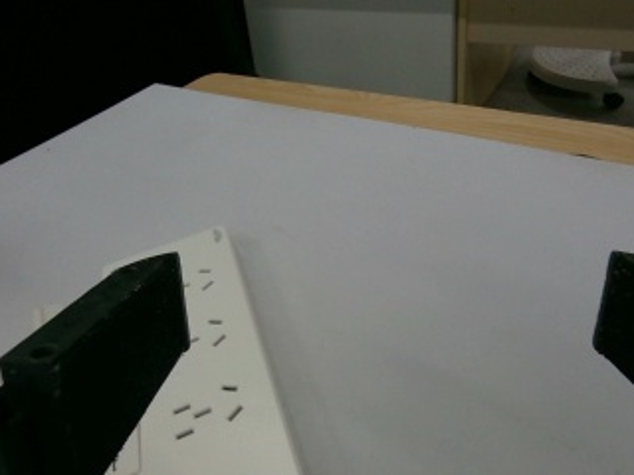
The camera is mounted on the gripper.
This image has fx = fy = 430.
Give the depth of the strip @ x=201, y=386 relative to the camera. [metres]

0.210m.

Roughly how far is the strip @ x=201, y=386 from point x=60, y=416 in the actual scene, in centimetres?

15.7cm.

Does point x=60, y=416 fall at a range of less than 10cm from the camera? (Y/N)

Y.

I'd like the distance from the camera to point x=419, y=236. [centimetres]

29.5cm.

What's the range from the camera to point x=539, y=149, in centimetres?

34.8cm.

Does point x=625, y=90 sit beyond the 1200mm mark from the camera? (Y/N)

Y.

